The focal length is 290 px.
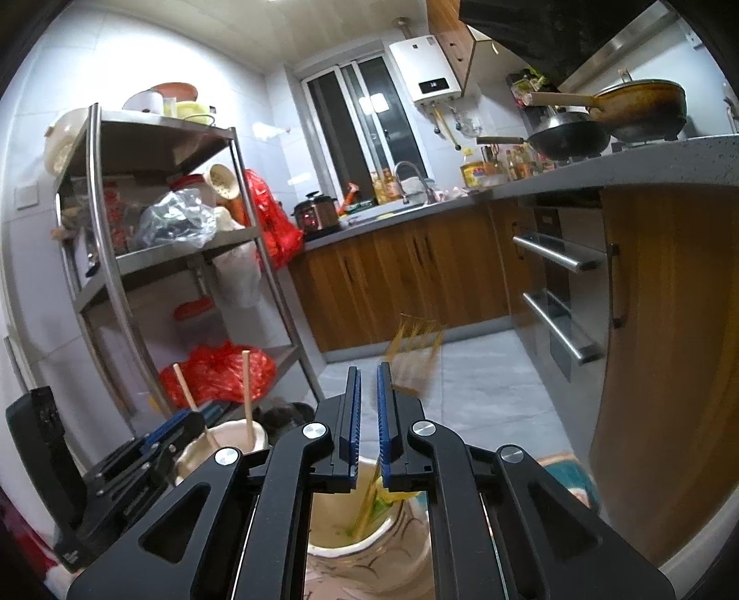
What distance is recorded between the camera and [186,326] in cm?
80.3

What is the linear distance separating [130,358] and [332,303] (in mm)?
1196

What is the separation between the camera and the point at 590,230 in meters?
0.401

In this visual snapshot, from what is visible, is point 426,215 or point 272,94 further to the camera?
point 272,94

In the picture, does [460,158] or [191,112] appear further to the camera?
[460,158]

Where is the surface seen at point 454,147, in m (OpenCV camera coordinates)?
(0.589, -1.102, 1.720)

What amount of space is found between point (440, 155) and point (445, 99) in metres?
0.439

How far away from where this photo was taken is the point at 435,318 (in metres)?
1.586

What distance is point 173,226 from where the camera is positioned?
520 mm

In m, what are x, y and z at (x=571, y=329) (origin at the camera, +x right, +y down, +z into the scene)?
(0.518, 0.063, 0.598)

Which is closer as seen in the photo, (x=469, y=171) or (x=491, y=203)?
(x=491, y=203)

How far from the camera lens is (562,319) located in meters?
0.661

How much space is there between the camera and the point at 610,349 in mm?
399

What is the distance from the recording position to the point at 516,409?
3.074 ft

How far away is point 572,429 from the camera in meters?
0.643

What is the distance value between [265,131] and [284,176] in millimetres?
382

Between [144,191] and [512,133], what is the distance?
1.964 metres
